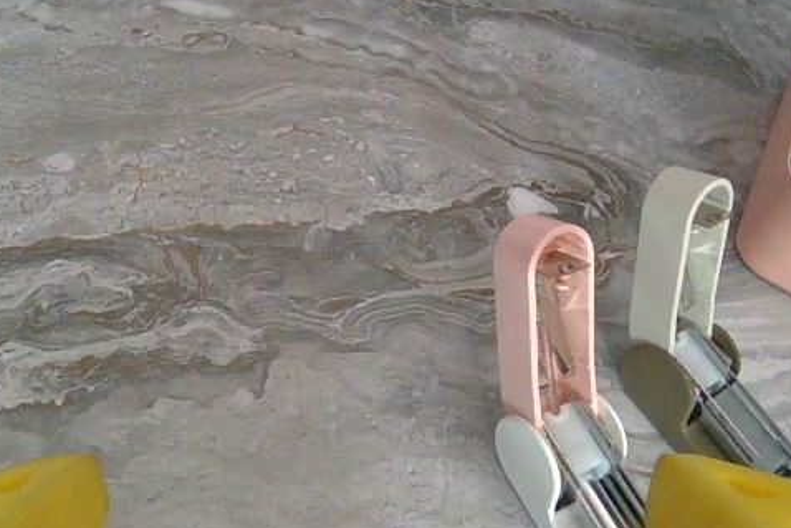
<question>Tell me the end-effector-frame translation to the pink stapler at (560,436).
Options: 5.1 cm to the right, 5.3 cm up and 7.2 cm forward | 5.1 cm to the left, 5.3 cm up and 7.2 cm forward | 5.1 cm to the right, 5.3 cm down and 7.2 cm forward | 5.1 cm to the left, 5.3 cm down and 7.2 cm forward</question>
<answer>5.1 cm to the right, 5.3 cm down and 7.2 cm forward</answer>
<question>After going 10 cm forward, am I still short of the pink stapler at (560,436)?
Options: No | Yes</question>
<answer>No</answer>
